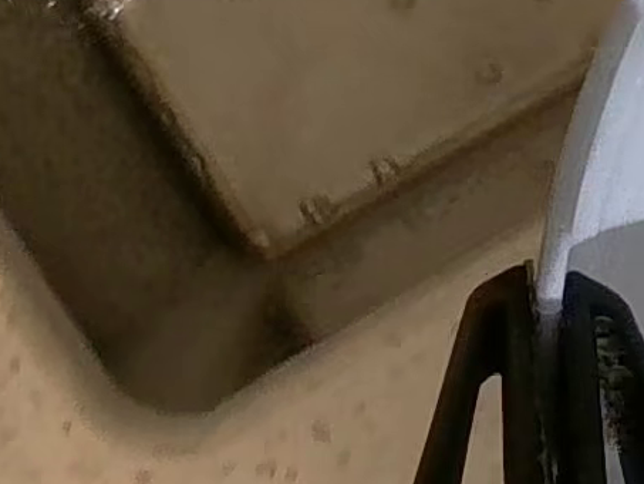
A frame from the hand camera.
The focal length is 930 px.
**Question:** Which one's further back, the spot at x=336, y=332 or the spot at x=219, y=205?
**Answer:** That's the spot at x=219, y=205.

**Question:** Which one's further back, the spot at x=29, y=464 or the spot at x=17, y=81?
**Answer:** That's the spot at x=17, y=81.

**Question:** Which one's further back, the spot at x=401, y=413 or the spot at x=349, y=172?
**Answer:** That's the spot at x=349, y=172.

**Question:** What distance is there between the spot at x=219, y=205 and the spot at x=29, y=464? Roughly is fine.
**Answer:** approx 20 cm

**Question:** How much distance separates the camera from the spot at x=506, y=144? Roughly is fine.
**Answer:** Estimated at 37 cm.

